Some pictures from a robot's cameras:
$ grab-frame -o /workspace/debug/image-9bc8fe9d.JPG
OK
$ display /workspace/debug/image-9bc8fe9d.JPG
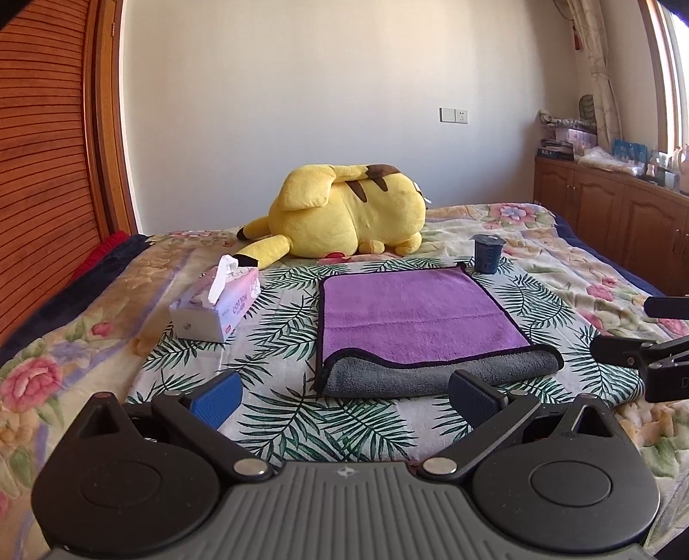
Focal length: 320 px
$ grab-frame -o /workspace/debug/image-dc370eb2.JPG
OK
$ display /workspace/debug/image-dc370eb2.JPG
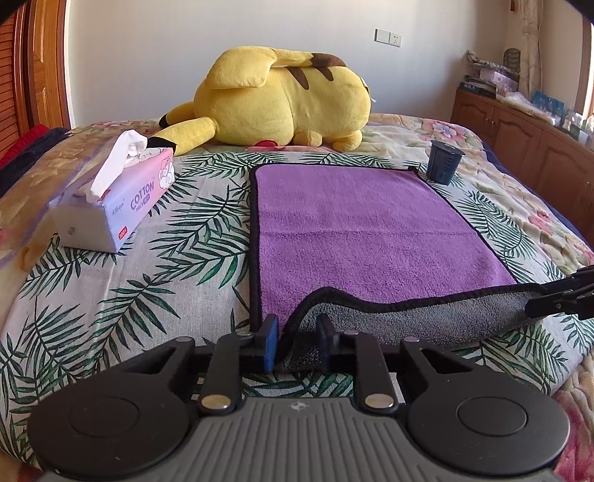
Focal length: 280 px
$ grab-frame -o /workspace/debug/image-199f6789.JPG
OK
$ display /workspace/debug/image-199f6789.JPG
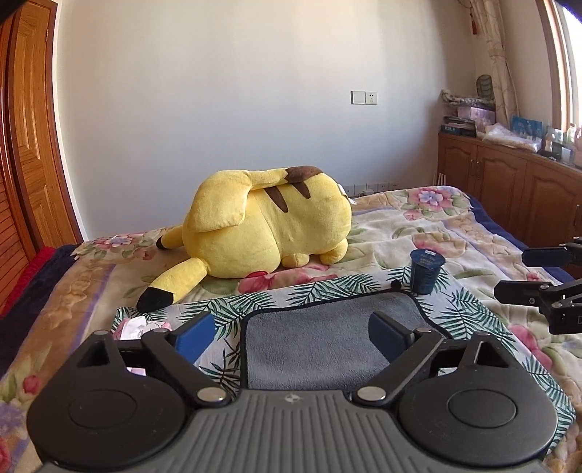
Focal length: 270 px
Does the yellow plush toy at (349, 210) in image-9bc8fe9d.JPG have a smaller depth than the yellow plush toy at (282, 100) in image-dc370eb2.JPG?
no
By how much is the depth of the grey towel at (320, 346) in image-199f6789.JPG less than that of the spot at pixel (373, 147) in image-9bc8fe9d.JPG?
4 feet
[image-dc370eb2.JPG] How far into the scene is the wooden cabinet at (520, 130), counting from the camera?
3 feet
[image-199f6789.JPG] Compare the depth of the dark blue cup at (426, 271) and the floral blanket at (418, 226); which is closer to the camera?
the dark blue cup
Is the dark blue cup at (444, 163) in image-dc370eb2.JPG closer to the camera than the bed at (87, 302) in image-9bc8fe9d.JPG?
yes
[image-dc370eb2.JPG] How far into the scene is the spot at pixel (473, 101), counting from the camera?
4 feet
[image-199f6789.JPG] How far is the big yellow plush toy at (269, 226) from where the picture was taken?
2 feet
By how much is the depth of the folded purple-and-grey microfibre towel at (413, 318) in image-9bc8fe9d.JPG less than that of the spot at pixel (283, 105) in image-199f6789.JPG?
3 feet
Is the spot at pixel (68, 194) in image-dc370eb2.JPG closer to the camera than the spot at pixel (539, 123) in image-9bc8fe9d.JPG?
yes
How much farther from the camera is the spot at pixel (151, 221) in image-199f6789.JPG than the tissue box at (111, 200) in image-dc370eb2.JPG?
4 feet
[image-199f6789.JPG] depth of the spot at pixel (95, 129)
4 feet
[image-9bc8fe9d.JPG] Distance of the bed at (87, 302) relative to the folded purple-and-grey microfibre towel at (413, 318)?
2 feet
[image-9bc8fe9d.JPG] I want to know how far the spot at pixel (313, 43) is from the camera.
4 feet
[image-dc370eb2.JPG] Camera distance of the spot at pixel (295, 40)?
4 feet
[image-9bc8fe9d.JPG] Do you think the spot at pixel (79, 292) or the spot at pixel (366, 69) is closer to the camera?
the spot at pixel (79, 292)
